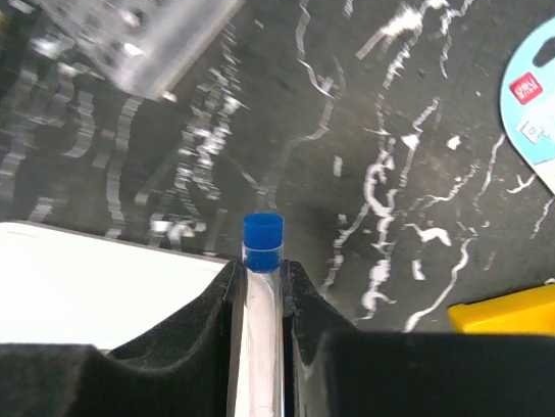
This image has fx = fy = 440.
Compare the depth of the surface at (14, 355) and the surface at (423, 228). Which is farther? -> That would be the surface at (423, 228).
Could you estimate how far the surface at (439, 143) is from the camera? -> I'd say 0.223 m.
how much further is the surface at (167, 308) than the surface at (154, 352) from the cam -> My estimate is 0.178 m.
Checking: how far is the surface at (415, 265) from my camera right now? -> Its depth is about 0.232 m.
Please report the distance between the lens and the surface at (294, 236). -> Roughly 0.244 m.
